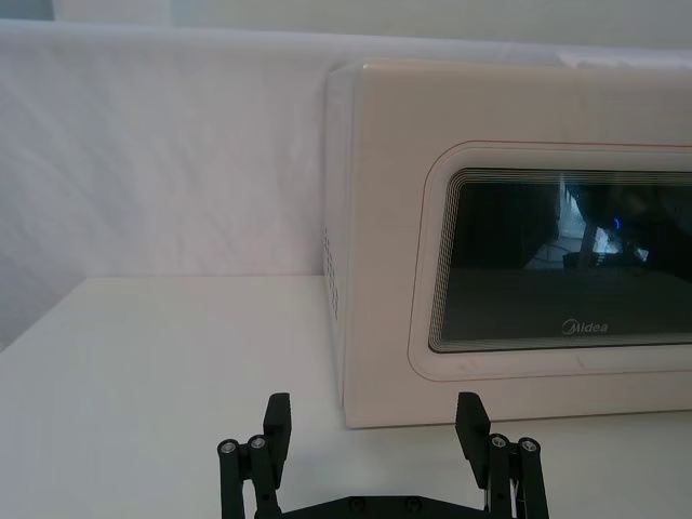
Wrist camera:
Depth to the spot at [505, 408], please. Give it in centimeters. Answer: 31 cm
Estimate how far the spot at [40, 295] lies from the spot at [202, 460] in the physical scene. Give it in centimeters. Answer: 39 cm
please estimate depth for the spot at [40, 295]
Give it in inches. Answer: 22 in
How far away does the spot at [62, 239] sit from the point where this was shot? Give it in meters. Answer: 0.53 m
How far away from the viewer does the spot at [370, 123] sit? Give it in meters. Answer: 0.22 m
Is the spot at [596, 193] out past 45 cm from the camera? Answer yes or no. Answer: no
